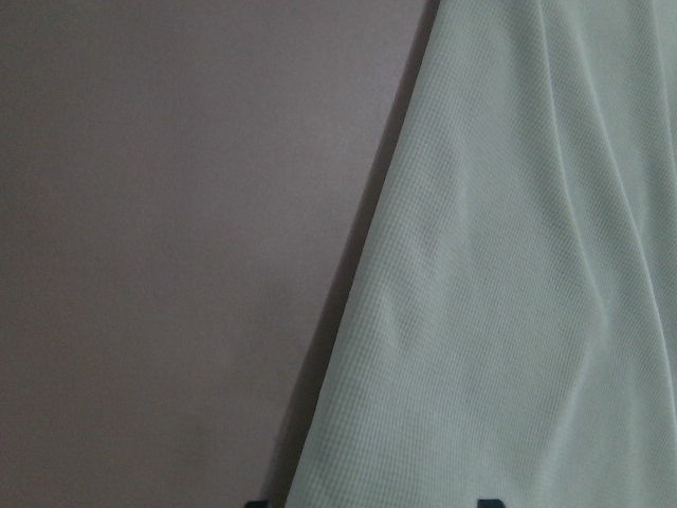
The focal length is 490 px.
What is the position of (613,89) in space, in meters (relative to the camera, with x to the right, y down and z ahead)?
(0.159, -0.098, 0.286)

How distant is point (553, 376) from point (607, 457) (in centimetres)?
6.4

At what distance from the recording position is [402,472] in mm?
195

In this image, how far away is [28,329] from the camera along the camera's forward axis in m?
0.141

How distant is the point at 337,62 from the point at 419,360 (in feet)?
0.411

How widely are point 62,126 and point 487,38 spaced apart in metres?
0.189

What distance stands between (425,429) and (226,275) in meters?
0.104

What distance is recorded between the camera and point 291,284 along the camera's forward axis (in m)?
0.182

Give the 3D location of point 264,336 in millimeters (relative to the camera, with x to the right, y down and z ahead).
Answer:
(-26, 28, 176)

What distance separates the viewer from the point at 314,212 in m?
0.188

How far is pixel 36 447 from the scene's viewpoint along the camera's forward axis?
0.141 m

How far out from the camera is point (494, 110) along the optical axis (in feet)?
0.779

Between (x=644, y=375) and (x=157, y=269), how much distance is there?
276 millimetres

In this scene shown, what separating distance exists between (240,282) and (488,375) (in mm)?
124

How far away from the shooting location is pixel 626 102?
291 millimetres

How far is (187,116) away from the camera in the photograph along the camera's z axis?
166 millimetres

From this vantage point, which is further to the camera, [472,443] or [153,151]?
[472,443]

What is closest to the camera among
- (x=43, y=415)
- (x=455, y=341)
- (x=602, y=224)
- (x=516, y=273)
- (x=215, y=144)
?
(x=43, y=415)

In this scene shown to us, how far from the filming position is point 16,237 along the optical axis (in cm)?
14.1

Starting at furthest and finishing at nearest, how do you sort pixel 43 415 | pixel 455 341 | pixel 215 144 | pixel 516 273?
pixel 516 273
pixel 455 341
pixel 215 144
pixel 43 415

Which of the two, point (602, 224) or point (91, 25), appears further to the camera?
point (602, 224)

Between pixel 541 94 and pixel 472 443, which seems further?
pixel 541 94

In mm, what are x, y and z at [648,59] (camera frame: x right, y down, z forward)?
(194, -123, 306)
